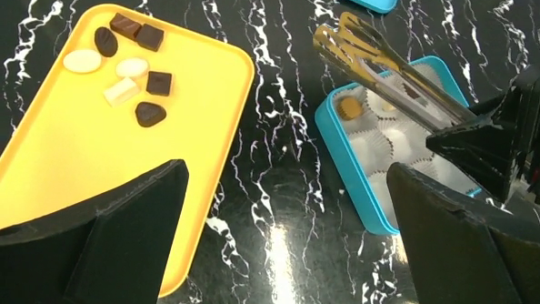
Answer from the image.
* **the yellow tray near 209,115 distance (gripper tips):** 307 mm
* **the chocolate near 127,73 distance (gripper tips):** 347 mm
